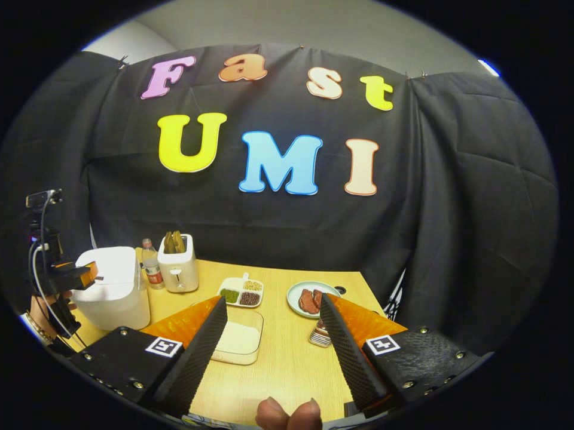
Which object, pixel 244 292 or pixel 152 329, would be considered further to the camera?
pixel 244 292

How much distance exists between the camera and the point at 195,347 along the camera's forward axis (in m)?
0.064

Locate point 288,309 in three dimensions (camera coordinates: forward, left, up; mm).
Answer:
(565, -10, -349)

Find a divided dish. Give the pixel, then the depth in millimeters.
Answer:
(241, 292), 609 millimeters

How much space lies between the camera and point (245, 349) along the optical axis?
0.366 meters

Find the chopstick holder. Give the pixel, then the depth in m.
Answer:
(320, 335), 0.401 m

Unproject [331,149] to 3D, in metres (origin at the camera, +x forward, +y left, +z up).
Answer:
(0.797, -0.201, 0.331)

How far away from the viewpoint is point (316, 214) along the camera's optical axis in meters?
0.862

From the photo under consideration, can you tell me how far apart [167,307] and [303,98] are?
42.28 inches

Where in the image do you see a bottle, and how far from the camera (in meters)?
[150,263], 0.491 meters

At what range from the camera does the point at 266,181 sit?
2.616 ft

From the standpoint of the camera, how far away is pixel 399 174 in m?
0.858

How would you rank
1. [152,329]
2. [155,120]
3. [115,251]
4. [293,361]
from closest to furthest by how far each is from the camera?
[152,329] → [293,361] → [115,251] → [155,120]

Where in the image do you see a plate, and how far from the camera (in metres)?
[295, 300], 0.598 metres

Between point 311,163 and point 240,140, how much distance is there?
0.321 metres

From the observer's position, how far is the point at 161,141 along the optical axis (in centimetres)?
65.7

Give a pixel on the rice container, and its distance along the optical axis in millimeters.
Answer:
(238,341), 390 millimeters

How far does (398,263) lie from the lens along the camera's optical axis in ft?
2.801

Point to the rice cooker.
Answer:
(111, 286)

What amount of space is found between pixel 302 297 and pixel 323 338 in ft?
0.721

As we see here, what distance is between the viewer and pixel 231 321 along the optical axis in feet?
1.540

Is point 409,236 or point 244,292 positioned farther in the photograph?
point 409,236

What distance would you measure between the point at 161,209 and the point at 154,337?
860 millimetres
